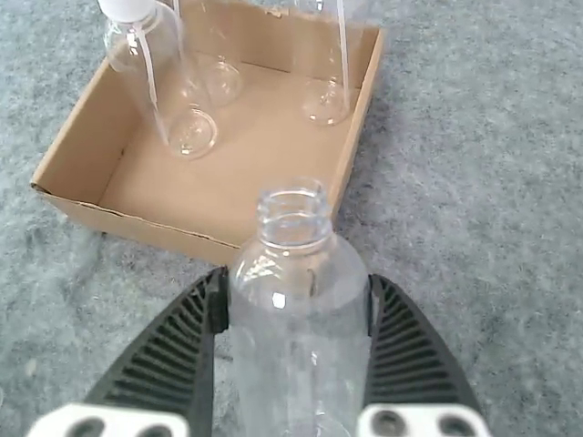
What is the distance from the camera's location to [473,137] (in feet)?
0.918

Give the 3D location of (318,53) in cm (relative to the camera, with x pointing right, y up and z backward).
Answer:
(1.2, 11.2, -27.7)

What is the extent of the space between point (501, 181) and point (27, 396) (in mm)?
299

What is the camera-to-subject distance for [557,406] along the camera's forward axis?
0.205 metres

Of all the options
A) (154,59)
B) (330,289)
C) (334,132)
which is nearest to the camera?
(330,289)

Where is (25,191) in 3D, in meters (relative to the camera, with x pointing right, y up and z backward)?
(-0.179, 0.018, -0.269)

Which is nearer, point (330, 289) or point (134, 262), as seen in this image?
point (330, 289)

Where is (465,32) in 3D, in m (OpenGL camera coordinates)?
(0.131, 0.147, -0.325)

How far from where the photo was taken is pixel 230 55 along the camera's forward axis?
0.988 feet

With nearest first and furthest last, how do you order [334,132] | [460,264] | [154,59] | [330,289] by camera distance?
1. [330,289]
2. [154,59]
3. [460,264]
4. [334,132]

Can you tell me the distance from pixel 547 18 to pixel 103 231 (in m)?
0.370

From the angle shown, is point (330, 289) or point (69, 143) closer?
point (330, 289)

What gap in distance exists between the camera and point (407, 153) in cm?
27.6

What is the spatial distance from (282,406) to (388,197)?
158 mm

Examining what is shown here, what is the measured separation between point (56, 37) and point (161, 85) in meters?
0.143

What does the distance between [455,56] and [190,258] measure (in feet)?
0.803

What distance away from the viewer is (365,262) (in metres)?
0.242

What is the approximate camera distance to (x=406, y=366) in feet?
0.304

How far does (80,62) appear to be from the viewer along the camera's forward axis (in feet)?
1.051

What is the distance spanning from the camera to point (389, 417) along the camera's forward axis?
0.077 meters

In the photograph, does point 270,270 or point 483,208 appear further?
point 483,208

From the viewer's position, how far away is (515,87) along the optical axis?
29.8cm

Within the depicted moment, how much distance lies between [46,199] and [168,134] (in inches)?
3.62
